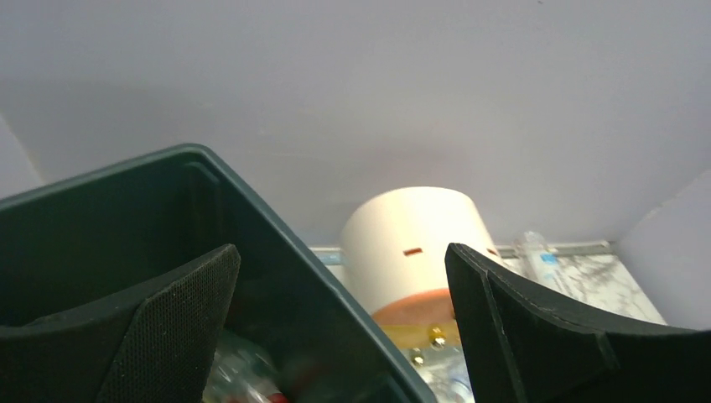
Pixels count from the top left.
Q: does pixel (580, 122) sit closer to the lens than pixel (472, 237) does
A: Nope
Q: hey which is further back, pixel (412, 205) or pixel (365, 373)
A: Pixel (412, 205)
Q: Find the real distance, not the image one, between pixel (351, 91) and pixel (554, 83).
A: 29 cm
